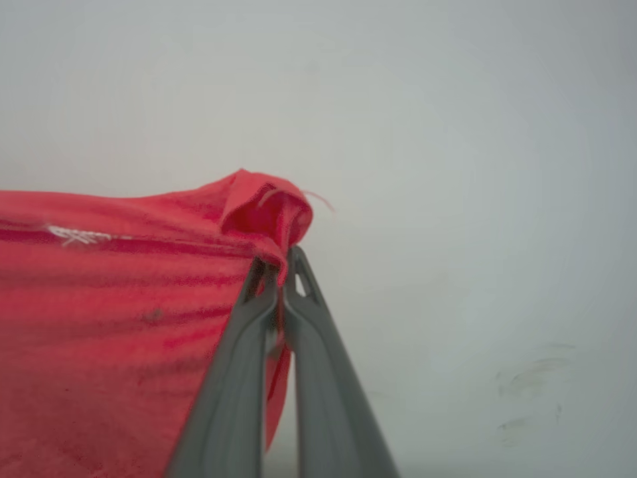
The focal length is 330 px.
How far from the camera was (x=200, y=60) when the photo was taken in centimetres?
29.6

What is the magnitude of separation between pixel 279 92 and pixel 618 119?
337 mm

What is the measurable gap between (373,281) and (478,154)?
168 mm

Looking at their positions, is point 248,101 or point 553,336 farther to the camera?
point 553,336

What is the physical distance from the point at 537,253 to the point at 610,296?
0.12 metres

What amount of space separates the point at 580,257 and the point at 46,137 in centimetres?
59.3

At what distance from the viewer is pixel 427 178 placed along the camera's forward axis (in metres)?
0.35

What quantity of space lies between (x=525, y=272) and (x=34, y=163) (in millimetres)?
550

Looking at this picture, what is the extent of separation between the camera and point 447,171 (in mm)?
346

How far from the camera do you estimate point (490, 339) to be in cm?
41.8

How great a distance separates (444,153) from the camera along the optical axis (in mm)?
341

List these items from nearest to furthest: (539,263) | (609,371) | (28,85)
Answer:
(28,85), (539,263), (609,371)

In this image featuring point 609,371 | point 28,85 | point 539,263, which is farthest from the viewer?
point 609,371

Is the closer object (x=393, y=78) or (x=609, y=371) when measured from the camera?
(x=393, y=78)

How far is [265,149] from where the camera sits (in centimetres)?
32.3

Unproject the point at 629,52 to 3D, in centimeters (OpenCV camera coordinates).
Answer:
(29.5, -17.7, 32.4)

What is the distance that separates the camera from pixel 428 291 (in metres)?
0.38

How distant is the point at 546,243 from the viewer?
14.98 inches

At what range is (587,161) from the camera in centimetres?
35.4

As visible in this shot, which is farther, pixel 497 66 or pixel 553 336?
pixel 553 336

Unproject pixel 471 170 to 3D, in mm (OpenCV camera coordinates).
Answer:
(154, -69, 348)

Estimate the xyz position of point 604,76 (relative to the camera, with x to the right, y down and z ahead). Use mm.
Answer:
(273, -155, 329)

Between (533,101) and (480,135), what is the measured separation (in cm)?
5.7
